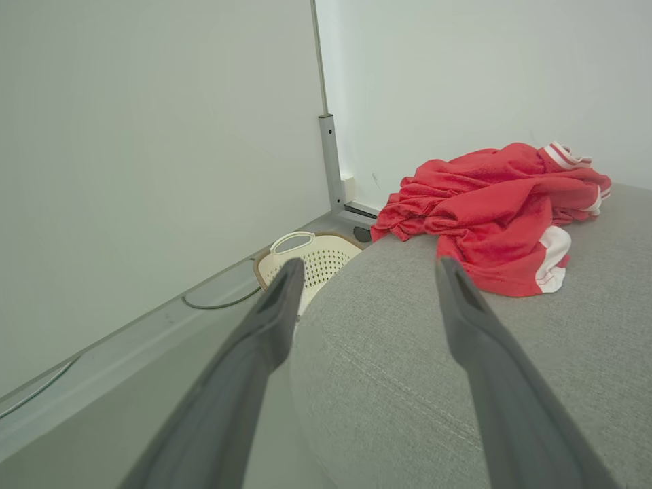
Estimate the camera's range to the spot at pixel (357, 233). Measure in cm.
Answer: roughly 103.8 centimeters
I want to know how far the spot at pixel (504, 394) is from the camera. Measure in cm.
Answer: roughly 6.1 centimeters
Which one's further back, the spot at pixel (442, 180) or the spot at pixel (414, 69)?
Answer: the spot at pixel (414, 69)
